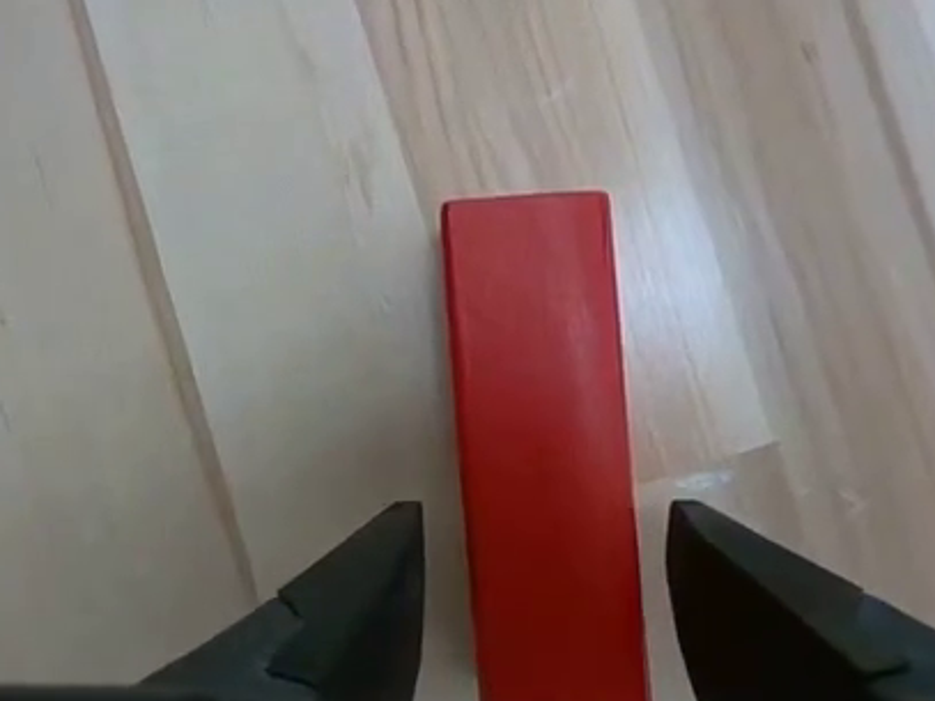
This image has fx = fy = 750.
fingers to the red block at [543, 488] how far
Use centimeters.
0.9 centimeters.
